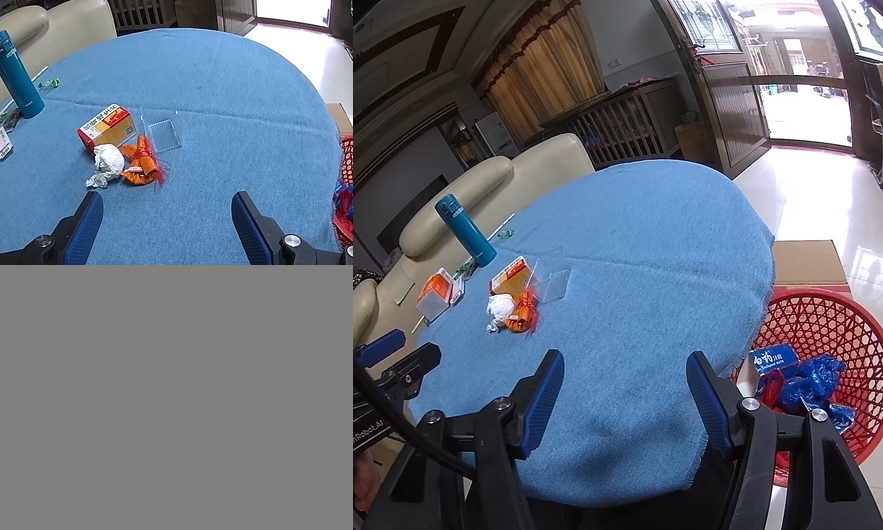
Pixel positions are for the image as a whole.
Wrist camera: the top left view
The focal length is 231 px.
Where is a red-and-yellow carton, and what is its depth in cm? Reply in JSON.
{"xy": [108, 127], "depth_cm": 33.5}
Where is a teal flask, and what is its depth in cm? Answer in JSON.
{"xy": [13, 73], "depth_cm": 42.3}
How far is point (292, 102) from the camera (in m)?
0.370
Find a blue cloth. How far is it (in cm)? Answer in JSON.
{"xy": [204, 110], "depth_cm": 39.2}
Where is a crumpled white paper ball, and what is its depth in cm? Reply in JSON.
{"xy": [109, 161], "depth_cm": 29.3}
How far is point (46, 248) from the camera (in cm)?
6.9
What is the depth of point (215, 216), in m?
0.253
